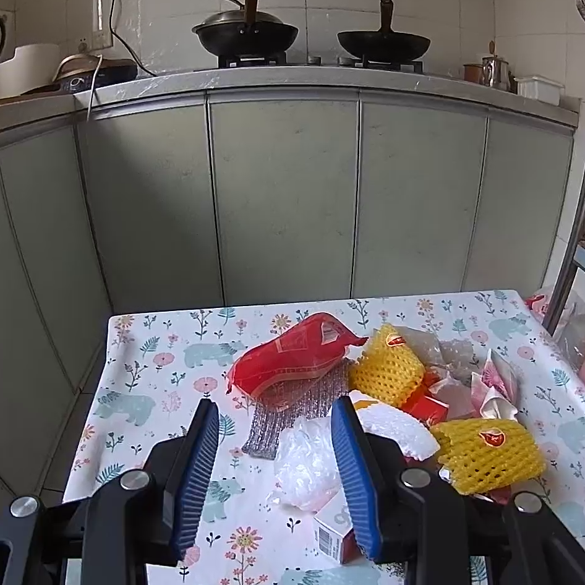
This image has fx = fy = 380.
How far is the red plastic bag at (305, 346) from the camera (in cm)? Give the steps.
Actual size ≈ 9.4 cm
Edges: (248, 395), (337, 320)
Apparent size = √((337 − 248)² + (395 − 320)²) = 116 px
Distance from the camera = focal length × actual size ÷ apparent size = 380 × 9.4 ÷ 116 = 30.8 cm
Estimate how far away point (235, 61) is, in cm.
101.3
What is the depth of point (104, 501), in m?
0.067
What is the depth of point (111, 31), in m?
1.110
